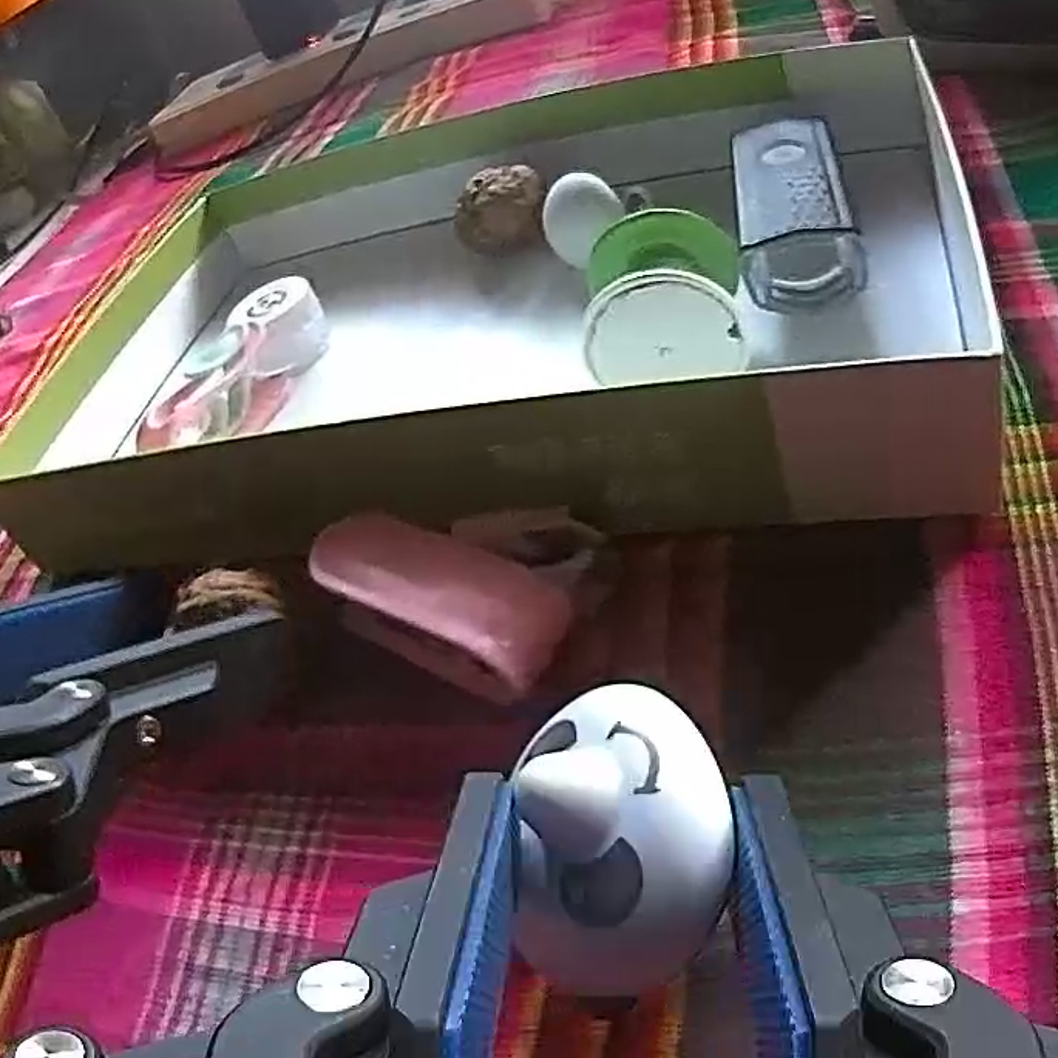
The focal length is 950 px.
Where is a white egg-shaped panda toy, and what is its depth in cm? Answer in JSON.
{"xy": [621, 794], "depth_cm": 11.4}
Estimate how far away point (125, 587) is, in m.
0.179
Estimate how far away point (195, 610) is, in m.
0.178
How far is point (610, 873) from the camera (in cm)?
11.1
